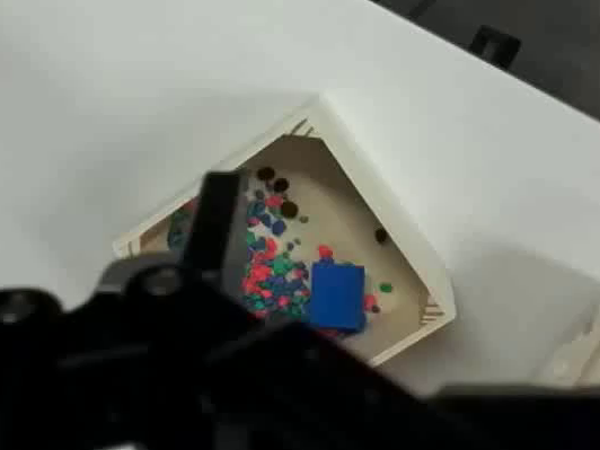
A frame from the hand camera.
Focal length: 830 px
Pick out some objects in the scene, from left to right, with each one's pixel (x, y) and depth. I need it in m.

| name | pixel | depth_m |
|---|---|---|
| blue block | [336, 301] | 0.482 |
| beige open box | [347, 209] | 0.489 |

